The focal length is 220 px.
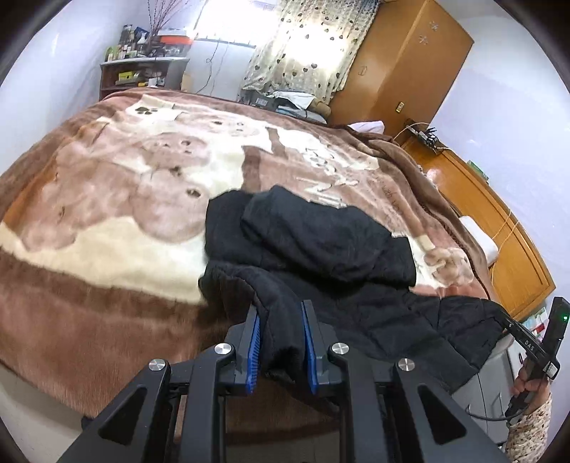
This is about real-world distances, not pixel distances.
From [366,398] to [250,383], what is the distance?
0.040 m

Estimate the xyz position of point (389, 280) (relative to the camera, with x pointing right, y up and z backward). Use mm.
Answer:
(233, -71, -441)

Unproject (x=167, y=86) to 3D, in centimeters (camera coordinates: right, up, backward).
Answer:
(-94.6, 133.3, -125.0)

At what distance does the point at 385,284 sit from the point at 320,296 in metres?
0.172

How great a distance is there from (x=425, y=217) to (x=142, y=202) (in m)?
0.981

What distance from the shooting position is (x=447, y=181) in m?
1.051

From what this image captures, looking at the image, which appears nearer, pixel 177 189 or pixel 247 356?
pixel 247 356

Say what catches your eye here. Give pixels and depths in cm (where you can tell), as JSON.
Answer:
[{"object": "black jacket", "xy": [321, 242], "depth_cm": 40.0}, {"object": "curtain", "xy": [303, 46]}, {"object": "brown bear-print plush blanket", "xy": [107, 221], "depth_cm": 34.3}]

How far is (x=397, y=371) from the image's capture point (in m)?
0.063

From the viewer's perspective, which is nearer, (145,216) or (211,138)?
(145,216)

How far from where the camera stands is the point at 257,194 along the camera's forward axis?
0.437 m

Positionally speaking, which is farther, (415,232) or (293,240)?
(415,232)

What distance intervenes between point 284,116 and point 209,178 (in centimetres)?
90.9

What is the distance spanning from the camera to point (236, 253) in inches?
14.59

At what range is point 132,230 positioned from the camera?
1.188 feet

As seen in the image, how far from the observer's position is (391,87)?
42.29 inches

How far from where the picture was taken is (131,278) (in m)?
0.305

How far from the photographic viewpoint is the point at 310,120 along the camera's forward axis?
1.322 meters
